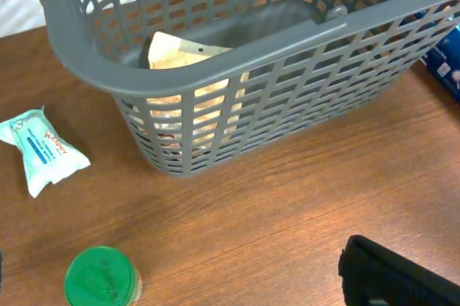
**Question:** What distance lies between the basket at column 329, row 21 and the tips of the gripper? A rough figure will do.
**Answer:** 178 millimeters

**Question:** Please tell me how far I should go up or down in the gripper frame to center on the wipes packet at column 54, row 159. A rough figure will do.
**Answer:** down 146 millimeters

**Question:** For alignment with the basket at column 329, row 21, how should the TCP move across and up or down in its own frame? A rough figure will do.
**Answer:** right 92 millimeters / up 48 millimeters

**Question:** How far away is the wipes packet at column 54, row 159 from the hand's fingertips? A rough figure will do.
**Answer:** 385 millimeters

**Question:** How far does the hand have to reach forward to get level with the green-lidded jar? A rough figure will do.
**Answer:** 154 millimeters

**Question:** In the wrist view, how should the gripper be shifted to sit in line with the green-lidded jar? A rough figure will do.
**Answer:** left 77 millimeters / down 189 millimeters

